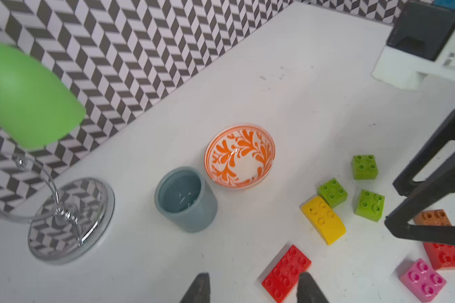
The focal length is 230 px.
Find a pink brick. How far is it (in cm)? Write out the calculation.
Pixel: (424, 283)
Edge pixels: (412, 292), (434, 270)
Apparent span = √((434 − 412)² + (292 − 270)²) = 31 px
Physical span ≈ 3.5 cm
Depth = focal length × physical span / apparent span = 230 × 3.5 / 31 = 26.0 cm
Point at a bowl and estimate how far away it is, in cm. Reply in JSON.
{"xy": [240, 151], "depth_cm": 41.3}
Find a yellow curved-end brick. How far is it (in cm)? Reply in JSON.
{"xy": [327, 223], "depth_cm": 31.8}
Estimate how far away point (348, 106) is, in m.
0.443
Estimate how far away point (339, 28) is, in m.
0.593
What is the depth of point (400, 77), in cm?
15.6
